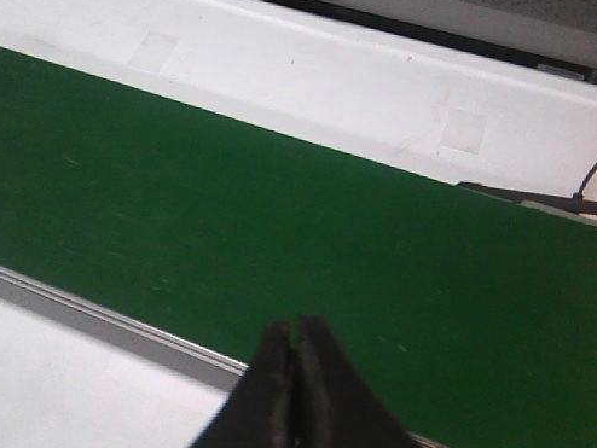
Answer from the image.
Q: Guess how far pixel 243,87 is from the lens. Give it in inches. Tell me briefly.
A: Measured from the camera, pixel 243,87 is 19.9 in away.
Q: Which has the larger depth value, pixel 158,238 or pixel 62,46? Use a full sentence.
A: Measured from the camera, the farther of pixel 158,238 and pixel 62,46 is pixel 62,46.
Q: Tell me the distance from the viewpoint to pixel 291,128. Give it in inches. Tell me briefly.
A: The camera sees pixel 291,128 at a depth of 18.9 in.
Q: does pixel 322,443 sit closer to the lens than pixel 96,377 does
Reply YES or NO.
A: YES
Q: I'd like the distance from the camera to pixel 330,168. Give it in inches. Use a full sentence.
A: From the look of it, pixel 330,168 is 14.5 in from the camera.
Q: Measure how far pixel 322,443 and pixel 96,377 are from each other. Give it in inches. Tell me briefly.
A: The distance of pixel 322,443 from pixel 96,377 is about 13.2 in.
